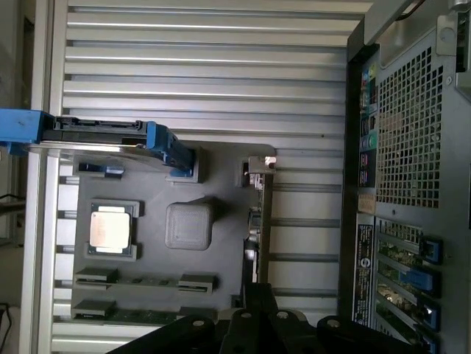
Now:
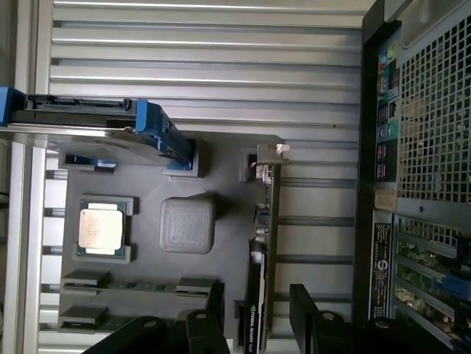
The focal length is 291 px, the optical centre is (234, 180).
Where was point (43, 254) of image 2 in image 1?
[56, 252]
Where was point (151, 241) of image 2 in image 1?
[156, 241]
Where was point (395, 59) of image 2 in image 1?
[374, 77]
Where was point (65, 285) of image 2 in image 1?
[78, 280]
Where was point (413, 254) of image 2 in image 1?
[392, 252]
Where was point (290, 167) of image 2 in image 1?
[282, 174]
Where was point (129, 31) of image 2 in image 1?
[136, 49]
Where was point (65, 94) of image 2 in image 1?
[78, 107]
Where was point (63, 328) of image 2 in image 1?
[76, 319]
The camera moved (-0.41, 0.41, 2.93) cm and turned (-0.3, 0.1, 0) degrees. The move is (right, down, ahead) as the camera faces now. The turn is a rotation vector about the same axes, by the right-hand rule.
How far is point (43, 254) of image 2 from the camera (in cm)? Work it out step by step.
Match in image 1: (56, 252)
Lens distortion: small
With the camera's turn undone = (56, 252) rotated by (0.3, -0.1, 0) degrees = (56, 250)
Disparity in x = 56 - 43 = 13 px
Pixels from centre = 56 - 234 = -178 px
Depth = (focal length * move right - pixels from centre * move ahead) / disparity = (291 * (-0.41) - (-178) * 2.93) / 13 = (-119.31 - (-521.54)) / 13 = 402.23 / 13 = 30.9 cm
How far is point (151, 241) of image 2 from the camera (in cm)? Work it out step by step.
Match in image 1: (156, 241)
Lens distortion: small
With the camera's turn undone = (156, 241) rotated by (0.3, -0.1, 0) degrees = (156, 239)
Disparity in x = 156 - 151 = 5 px, too small to triangulate
Depth by eye ~ 29.5 cm
